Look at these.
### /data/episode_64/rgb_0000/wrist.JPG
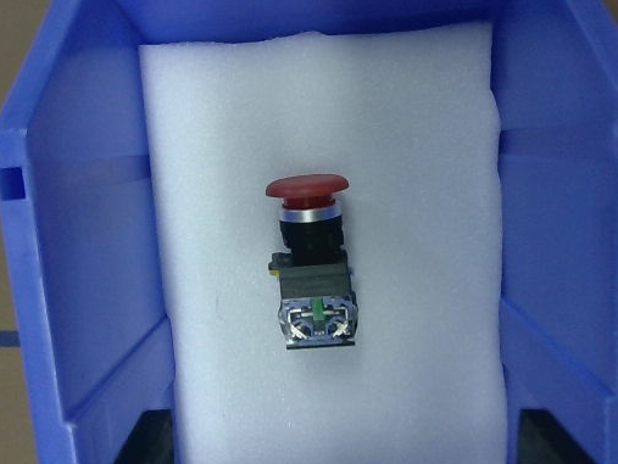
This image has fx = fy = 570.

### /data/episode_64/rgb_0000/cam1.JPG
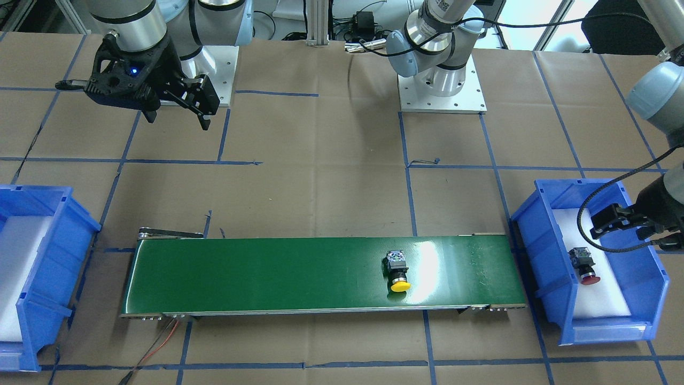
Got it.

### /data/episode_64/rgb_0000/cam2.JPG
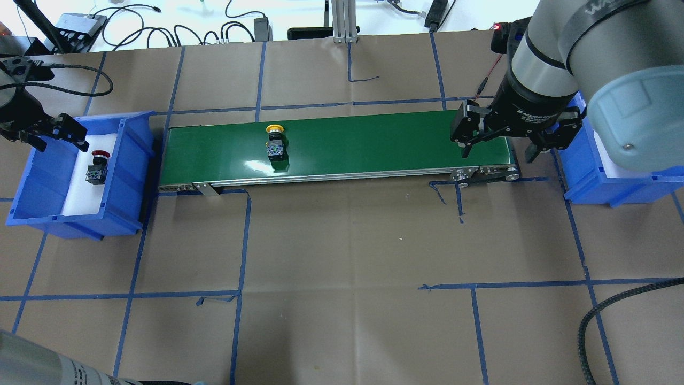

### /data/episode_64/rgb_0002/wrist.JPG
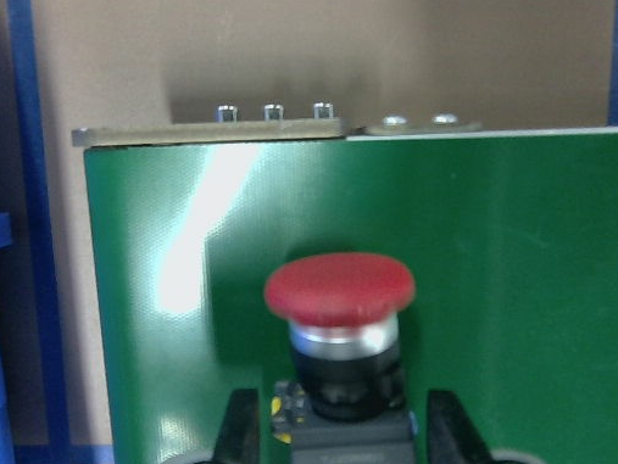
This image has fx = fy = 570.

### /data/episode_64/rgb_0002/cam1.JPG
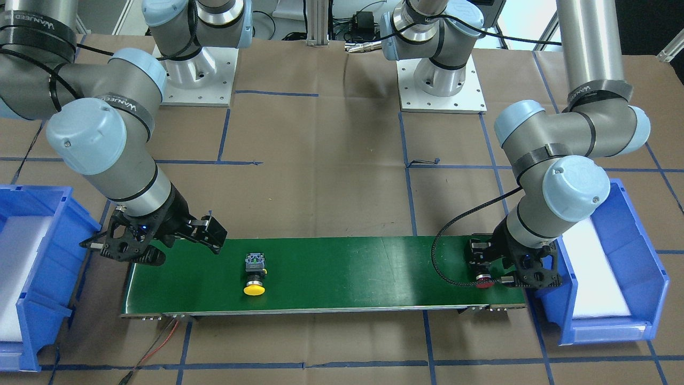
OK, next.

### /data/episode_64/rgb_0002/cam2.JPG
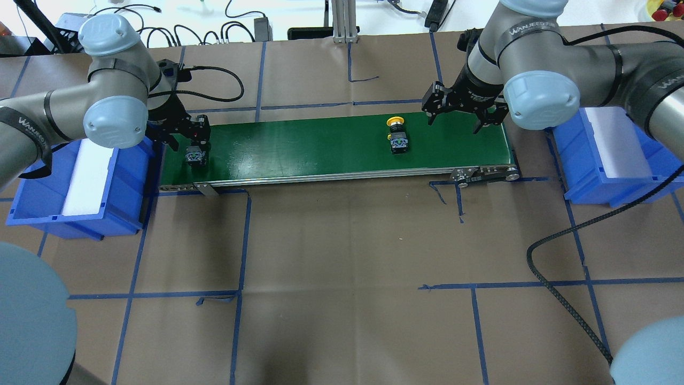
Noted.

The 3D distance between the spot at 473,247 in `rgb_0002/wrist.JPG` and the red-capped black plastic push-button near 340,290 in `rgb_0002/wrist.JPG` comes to 2.1 in.
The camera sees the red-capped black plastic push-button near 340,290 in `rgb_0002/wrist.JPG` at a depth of 5.3 in.
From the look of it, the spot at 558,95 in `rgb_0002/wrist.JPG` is 8.8 in from the camera.
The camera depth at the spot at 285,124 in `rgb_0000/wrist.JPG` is 10.7 in.
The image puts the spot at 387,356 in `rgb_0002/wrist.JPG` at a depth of 5.4 in.
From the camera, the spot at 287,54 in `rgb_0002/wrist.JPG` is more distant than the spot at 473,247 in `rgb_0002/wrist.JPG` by 2.2 in.
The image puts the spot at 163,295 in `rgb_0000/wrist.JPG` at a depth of 11.3 in.
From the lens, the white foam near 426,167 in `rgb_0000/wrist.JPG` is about 10.8 in away.
